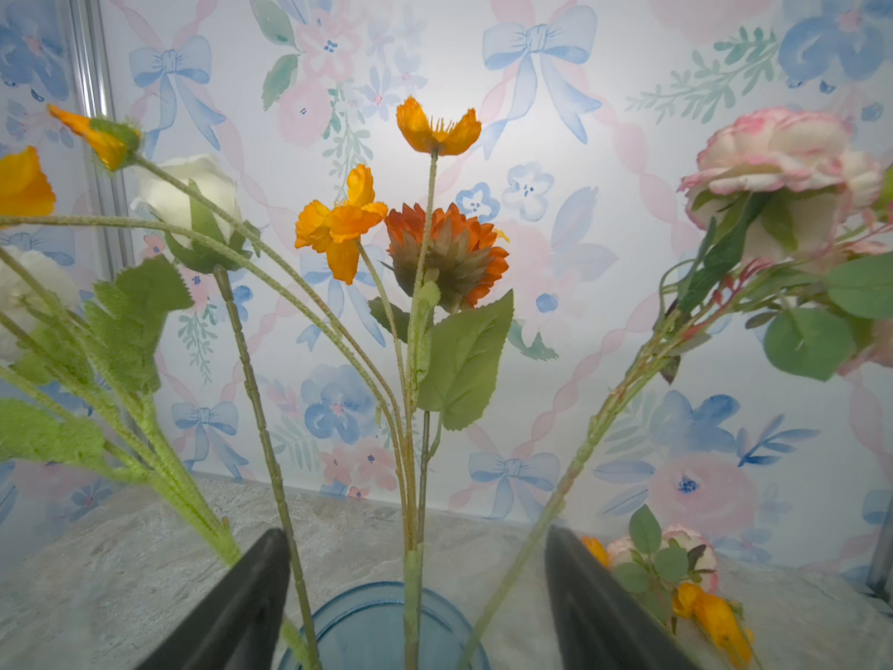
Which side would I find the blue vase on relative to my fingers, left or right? left
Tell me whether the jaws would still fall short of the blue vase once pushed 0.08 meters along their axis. No
